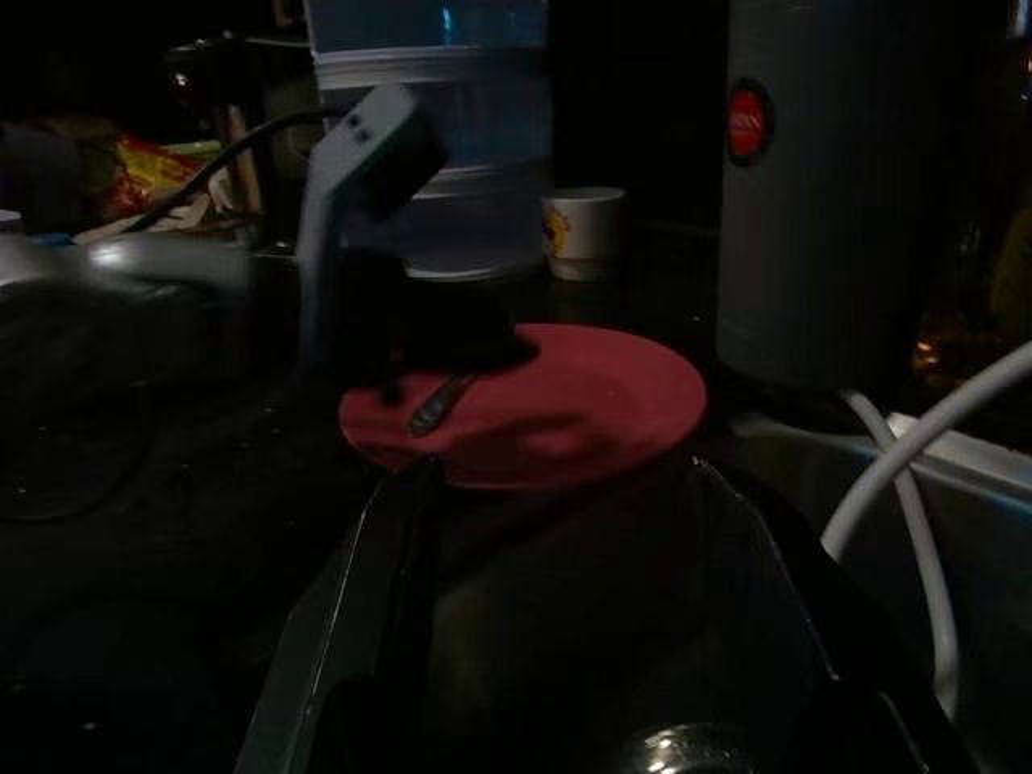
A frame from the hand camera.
<question>Set the gripper width for the white cup at (586,231): how wide is it? [mm] Digits only.</question>
<answer>72</answer>
<question>Estimate the camera's range to the white cup at (586,231). [mm] Digits only.</question>
<answer>624</answer>
